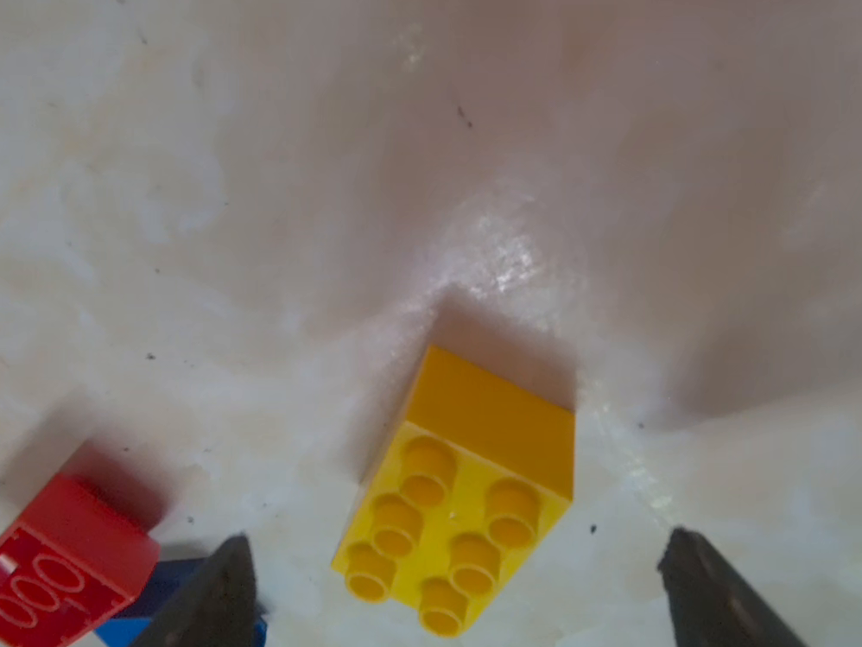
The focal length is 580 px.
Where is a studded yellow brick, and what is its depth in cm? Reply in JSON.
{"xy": [476, 424], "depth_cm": 10.2}
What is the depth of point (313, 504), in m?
0.145
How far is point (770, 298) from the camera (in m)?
0.095
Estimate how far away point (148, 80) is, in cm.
9.8
